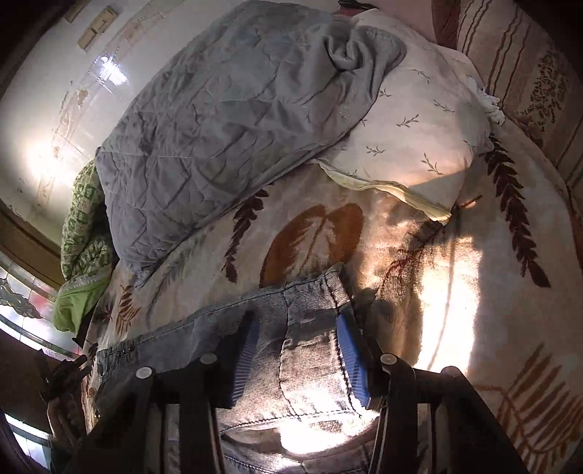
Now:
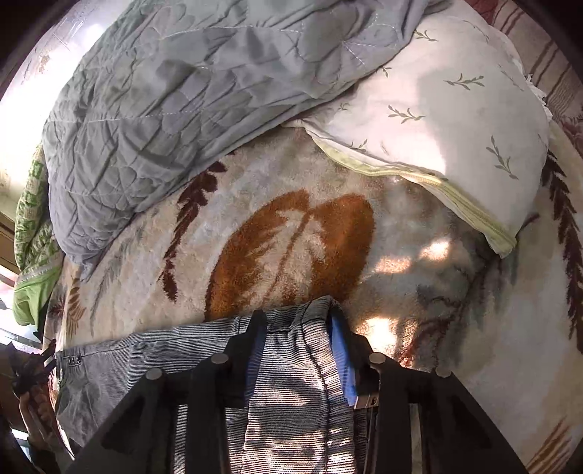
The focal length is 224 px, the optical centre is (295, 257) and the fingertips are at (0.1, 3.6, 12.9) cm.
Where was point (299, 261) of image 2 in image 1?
[321, 245]
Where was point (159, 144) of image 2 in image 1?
[223, 176]
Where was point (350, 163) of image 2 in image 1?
[347, 185]
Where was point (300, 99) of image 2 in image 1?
[314, 147]
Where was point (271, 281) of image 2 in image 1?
[304, 258]
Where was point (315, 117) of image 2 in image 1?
[325, 156]
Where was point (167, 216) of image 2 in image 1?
[225, 228]
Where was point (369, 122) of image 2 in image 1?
[356, 157]
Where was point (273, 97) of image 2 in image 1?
[297, 146]
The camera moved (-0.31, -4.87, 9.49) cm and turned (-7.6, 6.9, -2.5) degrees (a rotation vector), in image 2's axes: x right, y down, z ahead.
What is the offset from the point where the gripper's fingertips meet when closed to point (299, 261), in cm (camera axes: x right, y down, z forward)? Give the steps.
Same point in image 1: (321, 245)
Lens distortion: small
Corrected for the turn = (321, 245) rotated by (7.6, -6.9, 2.5) degrees = (295, 216)
Shift in y = 216 - 261 = -45 px
Pixels from centre = 216 - 257 = -41 px
Depth = (focal length · move down - pixels from centre · move ahead) / shift = (224 · (-4.87) - (-41) · 9.49) / (-45) = (-1090.88 - (-389.09)) / (-45) = -701.79 / (-45) = 15.6 cm
Right of the camera = (x - centre x) · depth / focal length = (299 - 295) · 15.6 / 224 = 0.3 cm
Down from the camera = (y - centre y) · depth / focal length = (261 - 257) · 15.6 / 224 = 0.3 cm
From the fingertips = (right, down, depth) - fingertips = (0.3, 0.3, 15.6) - (0.1, 3.6, 12.9) = (0.2, -3.3, 2.7) cm
Between the fingers? no
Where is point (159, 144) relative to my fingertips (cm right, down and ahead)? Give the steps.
Same point in image 1: (223, 176)
Lens distortion: too large to triangulate
Estimated depth ≈ 15.2 cm
Right of the camera ≈ -12.1 cm
Down from the camera ≈ -9.9 cm
From the fingertips = (right, down, depth) - fingertips = (-12.1, -9.9, 15.2) - (0.1, 3.6, 12.9) = (-12.2, -13.5, 2.3) cm
Between the fingers? no
